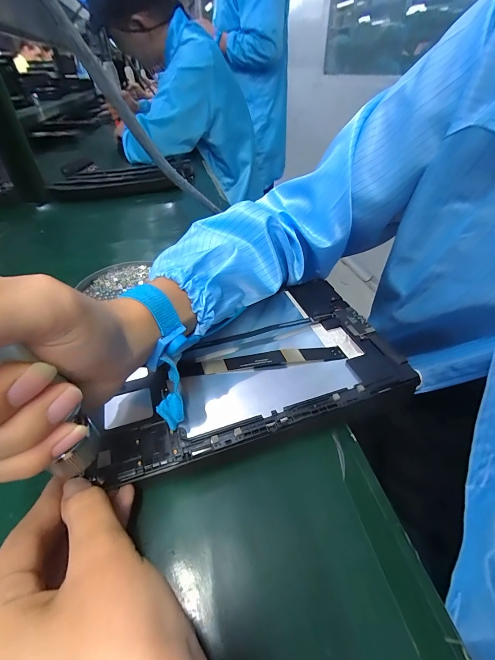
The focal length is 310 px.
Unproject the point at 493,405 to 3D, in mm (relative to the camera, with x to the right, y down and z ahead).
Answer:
(169, 52, 210)

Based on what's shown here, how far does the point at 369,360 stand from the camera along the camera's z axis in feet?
0.794

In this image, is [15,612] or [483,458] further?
[483,458]

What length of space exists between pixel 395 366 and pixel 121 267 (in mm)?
321

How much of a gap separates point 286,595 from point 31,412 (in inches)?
7.72

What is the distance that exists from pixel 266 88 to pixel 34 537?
1561 mm

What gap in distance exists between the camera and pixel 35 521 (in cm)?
14.3

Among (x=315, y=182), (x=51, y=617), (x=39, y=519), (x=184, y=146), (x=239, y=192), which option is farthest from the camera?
(x=239, y=192)

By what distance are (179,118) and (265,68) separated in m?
0.629

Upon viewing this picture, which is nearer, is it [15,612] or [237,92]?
[15,612]

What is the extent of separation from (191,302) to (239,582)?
189mm

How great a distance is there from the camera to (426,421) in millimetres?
307

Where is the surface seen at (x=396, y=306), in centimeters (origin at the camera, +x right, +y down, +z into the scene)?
(14.9, -2.3, 30.6)

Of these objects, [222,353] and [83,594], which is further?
[222,353]

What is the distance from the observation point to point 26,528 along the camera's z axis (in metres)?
0.139

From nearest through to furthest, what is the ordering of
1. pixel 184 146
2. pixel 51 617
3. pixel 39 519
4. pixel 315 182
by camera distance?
1. pixel 51 617
2. pixel 39 519
3. pixel 315 182
4. pixel 184 146

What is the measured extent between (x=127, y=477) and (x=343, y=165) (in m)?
0.286

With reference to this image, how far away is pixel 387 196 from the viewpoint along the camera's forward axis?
0.259 metres

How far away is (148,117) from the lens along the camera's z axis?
2.657ft

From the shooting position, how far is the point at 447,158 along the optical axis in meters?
0.225

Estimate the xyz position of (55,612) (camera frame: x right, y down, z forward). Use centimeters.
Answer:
(-6.4, 9.5, 10.3)

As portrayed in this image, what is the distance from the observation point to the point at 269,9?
109.9cm

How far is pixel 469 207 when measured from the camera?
0.229 meters
